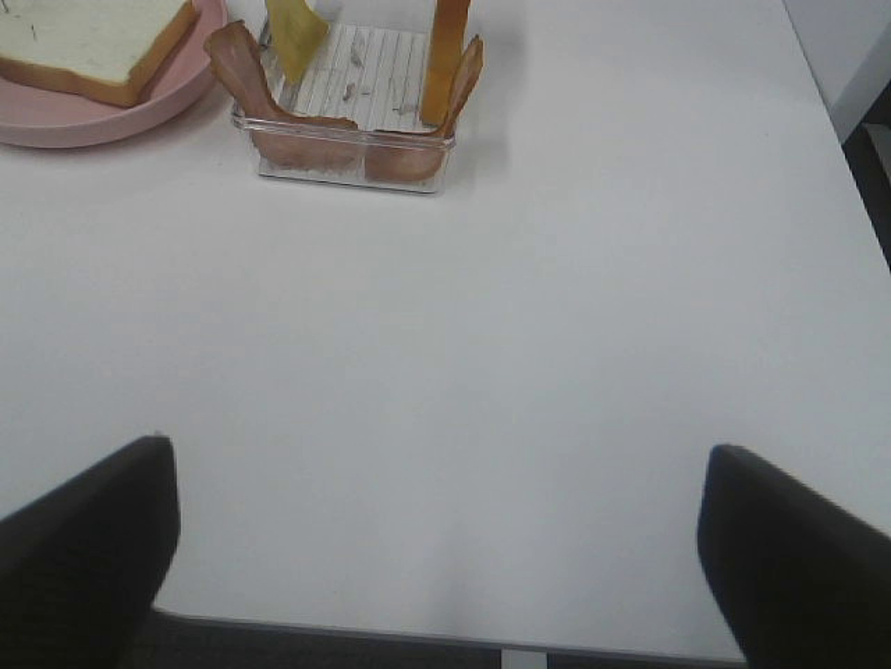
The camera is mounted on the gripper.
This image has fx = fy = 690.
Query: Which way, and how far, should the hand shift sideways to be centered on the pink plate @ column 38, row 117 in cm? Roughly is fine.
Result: 25 to the left
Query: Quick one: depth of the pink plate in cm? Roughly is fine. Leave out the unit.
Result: 45
